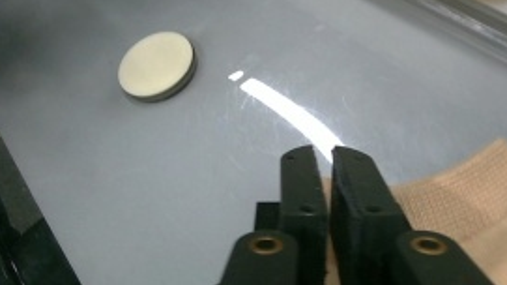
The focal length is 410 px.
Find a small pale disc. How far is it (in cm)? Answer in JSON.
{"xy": [159, 62], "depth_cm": 17.6}
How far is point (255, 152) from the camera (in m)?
0.150
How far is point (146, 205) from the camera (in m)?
0.149
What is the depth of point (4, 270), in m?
0.147
